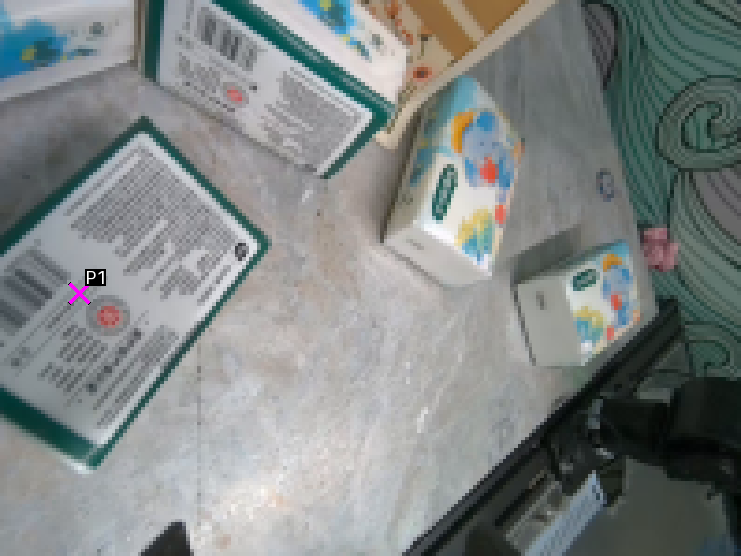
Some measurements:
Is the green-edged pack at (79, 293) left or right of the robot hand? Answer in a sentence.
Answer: In the photo, the green-edged pack at (79, 293) is found to the left of the gripper.
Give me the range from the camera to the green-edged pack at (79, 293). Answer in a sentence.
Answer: The scene depth at the green-edged pack at (79, 293) is 163 mm.
